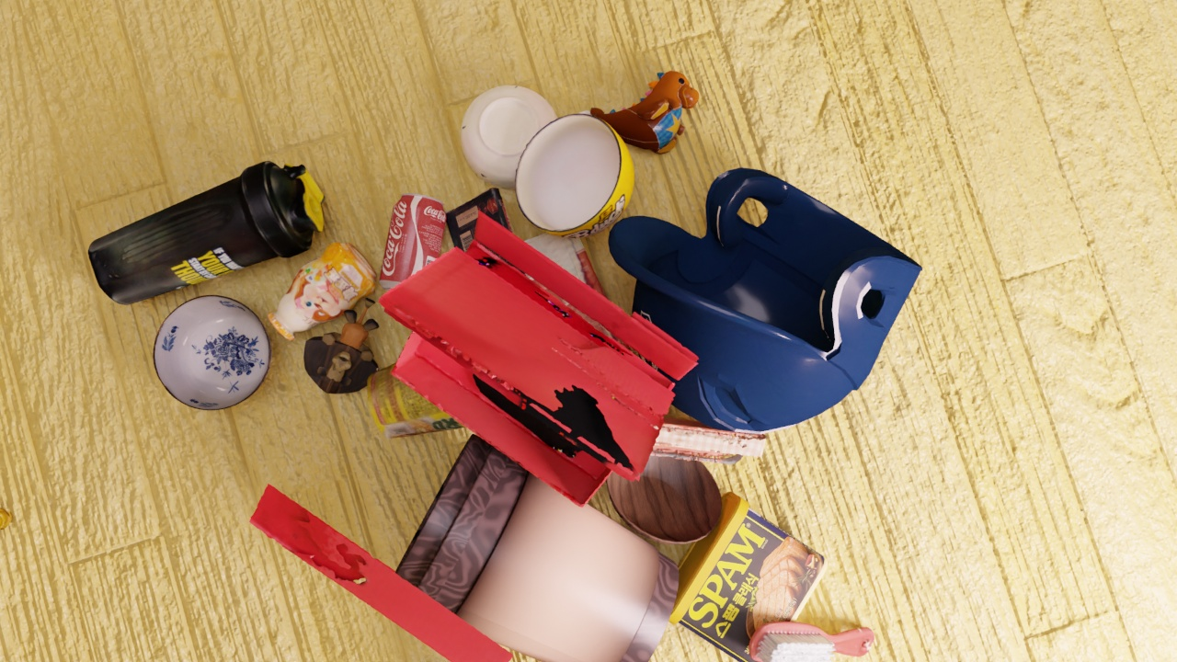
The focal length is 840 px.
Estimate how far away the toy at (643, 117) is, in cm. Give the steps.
Opposite edges: (589, 112), (699, 97)
True span: about 11.5 cm
Span in the image = sqrt((699 - 589)^2 + (112 - 97)^2) = 111 px
Distance = focal length * true span / span in the image = 840 * 11.5 / 111 = 87.0 cm
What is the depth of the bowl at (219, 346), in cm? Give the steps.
Opposite edges: (153, 352), (271, 352)
True span: about 11.8 cm
Span in the image = 271 - 153 = 118 px
Distance = focal length * true span / span in the image = 840 * 11.8 / 118 = 84.0 cm
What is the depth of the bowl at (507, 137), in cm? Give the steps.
Opposite edges: (527, 88), (475, 173)
True span: about 10.2 cm
Span in the image = sqrt((527 - 475)^2 + (173 - 88)^2) = 100 px
Distance = focal length * true span / span in the image = 840 * 10.2 / 100 = 85.7 cm
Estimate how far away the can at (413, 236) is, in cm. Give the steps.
Opposite edges: (406, 194), (388, 290)
True span: about 9.9 cm
Span in the image = sqrt((406 - 388)^2 + (290 - 194)^2) = 98 px
Distance = focal length * true span / span in the image = 840 * 9.9 / 98 = 84.9 cm
